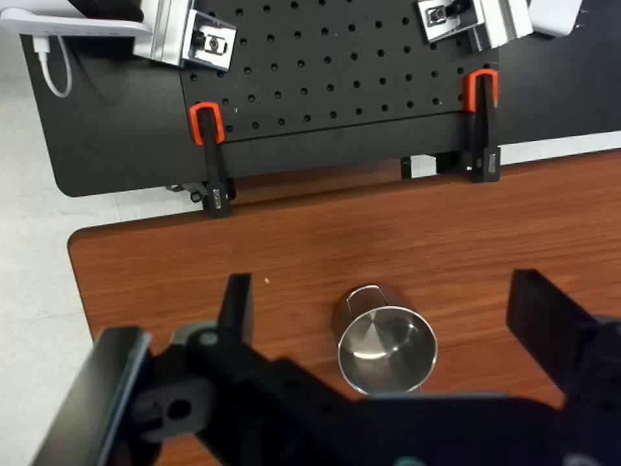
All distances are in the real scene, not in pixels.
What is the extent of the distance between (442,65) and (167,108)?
0.263 m

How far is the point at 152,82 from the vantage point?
435mm

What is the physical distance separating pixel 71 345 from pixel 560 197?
121.2 centimetres

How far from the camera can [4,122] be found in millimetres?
1090

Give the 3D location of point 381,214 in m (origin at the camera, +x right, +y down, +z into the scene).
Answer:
(0.072, -0.019, 0.482)

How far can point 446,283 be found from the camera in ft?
1.675

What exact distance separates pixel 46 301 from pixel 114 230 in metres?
0.902

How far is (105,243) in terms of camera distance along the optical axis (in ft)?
1.521

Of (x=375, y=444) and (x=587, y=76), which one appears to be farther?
(x=587, y=76)

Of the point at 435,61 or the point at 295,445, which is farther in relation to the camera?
the point at 435,61

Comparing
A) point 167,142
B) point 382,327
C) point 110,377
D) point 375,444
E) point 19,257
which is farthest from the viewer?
point 19,257

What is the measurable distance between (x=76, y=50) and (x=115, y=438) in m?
0.431

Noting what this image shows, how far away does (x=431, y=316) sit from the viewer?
0.519m

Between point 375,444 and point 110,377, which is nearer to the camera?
point 375,444

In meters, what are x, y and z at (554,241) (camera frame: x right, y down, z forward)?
(0.259, 0.009, 0.511)

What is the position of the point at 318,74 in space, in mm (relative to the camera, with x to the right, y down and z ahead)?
(7, -148, 445)

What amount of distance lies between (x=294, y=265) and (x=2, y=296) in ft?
3.455

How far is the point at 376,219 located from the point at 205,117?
0.636ft

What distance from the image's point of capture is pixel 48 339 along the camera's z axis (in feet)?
4.050

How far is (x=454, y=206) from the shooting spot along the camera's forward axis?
489 millimetres

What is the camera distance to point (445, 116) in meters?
0.477

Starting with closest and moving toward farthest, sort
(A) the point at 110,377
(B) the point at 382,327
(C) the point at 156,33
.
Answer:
1. (A) the point at 110,377
2. (C) the point at 156,33
3. (B) the point at 382,327

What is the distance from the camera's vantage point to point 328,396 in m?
0.087
